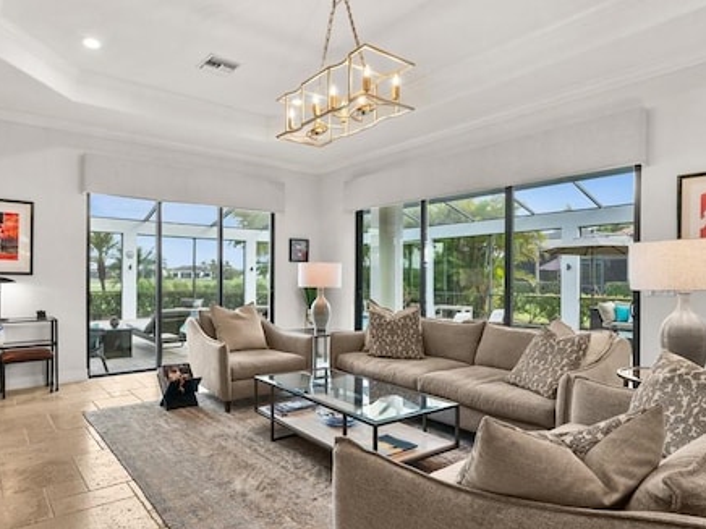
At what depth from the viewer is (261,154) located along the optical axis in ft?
20.7

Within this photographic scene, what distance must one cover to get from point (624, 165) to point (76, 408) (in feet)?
16.8

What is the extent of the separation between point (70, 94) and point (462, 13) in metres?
3.45

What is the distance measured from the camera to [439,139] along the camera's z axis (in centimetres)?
564

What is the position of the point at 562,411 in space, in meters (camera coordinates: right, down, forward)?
(1.16, 0.83, 2.81)

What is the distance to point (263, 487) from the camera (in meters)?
2.59

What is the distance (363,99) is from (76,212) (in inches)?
149

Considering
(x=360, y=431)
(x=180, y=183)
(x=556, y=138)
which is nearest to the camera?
(x=360, y=431)

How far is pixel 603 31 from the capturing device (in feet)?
11.9

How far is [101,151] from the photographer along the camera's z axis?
17.2 ft

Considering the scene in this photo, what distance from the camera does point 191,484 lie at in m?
2.59

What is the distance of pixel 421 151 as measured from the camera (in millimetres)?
5909

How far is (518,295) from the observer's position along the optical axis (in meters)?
5.11

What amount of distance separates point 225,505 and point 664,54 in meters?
4.28

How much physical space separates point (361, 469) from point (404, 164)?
5072mm

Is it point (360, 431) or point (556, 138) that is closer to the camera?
point (360, 431)

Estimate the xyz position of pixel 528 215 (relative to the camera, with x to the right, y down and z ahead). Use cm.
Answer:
(174, -48, 508)

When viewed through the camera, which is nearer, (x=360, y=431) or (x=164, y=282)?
(x=360, y=431)

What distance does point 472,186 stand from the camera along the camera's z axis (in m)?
5.32

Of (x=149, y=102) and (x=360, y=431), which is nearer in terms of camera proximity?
(x=360, y=431)

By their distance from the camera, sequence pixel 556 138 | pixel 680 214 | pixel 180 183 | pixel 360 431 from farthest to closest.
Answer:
pixel 180 183 > pixel 556 138 > pixel 680 214 > pixel 360 431

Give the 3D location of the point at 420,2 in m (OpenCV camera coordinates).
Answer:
(0.44, -1.78, 3.41)

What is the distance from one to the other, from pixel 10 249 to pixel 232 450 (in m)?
3.38
